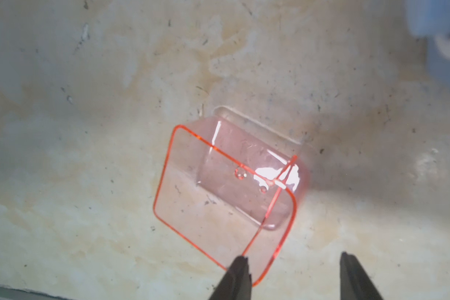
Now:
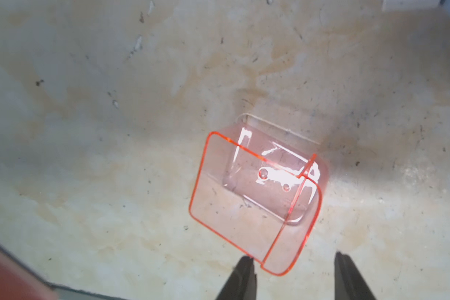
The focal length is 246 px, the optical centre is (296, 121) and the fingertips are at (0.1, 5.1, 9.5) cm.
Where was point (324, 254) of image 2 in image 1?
[295, 252]
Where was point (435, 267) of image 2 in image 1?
[413, 262]
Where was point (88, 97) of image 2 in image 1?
[42, 94]
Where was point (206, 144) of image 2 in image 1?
[171, 140]
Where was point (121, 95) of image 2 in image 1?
[74, 90]
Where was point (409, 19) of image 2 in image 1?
out of view
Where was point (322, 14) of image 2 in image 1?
out of view
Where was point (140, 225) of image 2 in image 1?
[107, 227]
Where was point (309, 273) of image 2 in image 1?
[281, 272]
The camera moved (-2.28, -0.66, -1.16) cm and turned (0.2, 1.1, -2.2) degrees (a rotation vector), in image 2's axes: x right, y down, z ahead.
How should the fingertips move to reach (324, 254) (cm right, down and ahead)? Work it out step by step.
Same point in image 1: (295, 252)
Lens distortion: small
Corrected for the turn = (295, 252) rotated by (-0.2, -1.1, 2.2) degrees = (285, 253)
Shift in x = 285 - 324 = -39 px
Pixels from centre = 285 - 296 = -11 px
Depth = (focal length * move right - pixels from centre * move ahead) / shift = (246 * (-2.28) - (-11) * (-1.16)) / (-39) = (-560.88 - 12.76) / (-39) = -573.64 / (-39) = 14.7 cm
Right of the camera ~ 1.7 cm
Down from the camera ~ 7.4 cm
Offset = (right, down, depth) - fingertips = (1.7, 7.4, 14.7) - (0.1, 5.1, 9.5) = (1.6, 2.3, 5.2) cm
Between the fingers? no
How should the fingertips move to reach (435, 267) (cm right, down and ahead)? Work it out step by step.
Same point in image 1: (413, 262)
Lens distortion: small
Corrected for the turn = (413, 262) rotated by (-0.2, -1.1, 2.2) degrees = (402, 266)
Shift in x = 402 - 435 = -33 px
Pixels from centre = 402 - 296 = 106 px
Depth = (focal length * move right - pixels from centre * move ahead) / shift = (246 * (-2.28) - 106 * (-1.16)) / (-33) = (-560.88 - (-122.96)) / (-33) = -437.92 / (-33) = 13.3 cm
Right of the camera ~ 7.5 cm
Down from the camera ~ 7.4 cm
Offset = (right, down, depth) - fingertips = (7.5, 7.4, 13.3) - (0.1, 5.1, 9.5) = (7.4, 2.3, 3.8) cm
Between the fingers? no
